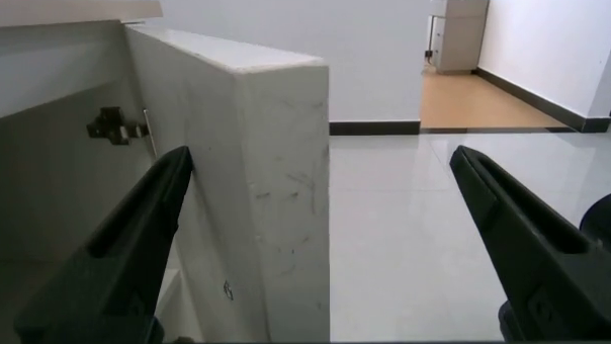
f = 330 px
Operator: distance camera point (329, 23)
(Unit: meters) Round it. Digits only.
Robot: 1.5
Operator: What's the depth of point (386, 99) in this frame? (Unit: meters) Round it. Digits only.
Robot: 1.7
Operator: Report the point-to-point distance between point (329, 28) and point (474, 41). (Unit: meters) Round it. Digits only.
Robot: 2.0
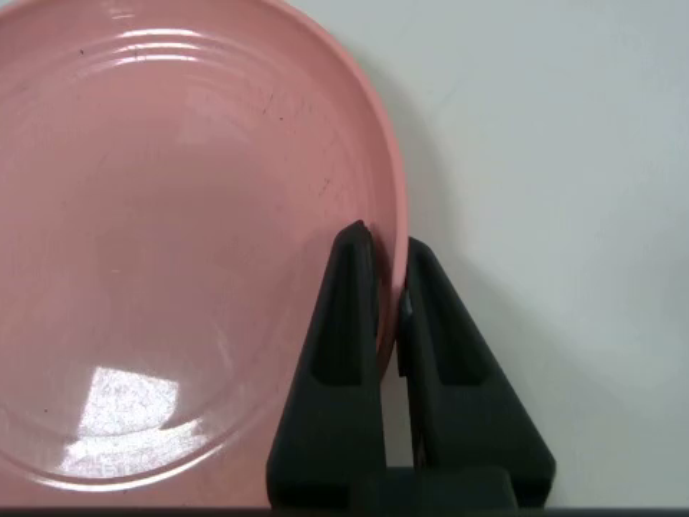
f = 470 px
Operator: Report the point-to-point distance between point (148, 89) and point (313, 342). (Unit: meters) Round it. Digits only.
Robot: 0.1
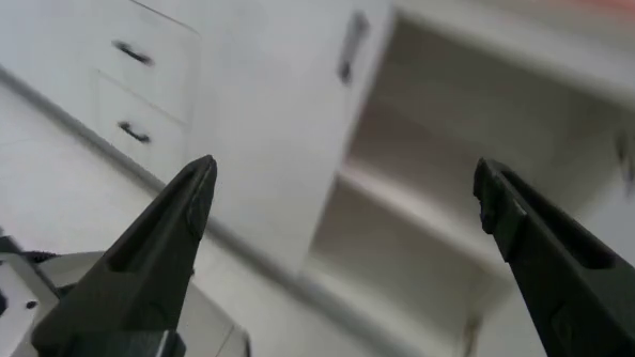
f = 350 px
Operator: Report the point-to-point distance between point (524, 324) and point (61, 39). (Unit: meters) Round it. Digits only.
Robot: 1.4
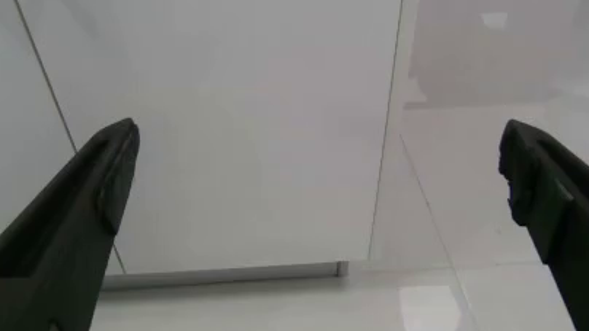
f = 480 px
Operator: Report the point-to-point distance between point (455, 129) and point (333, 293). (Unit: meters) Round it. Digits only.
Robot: 0.5
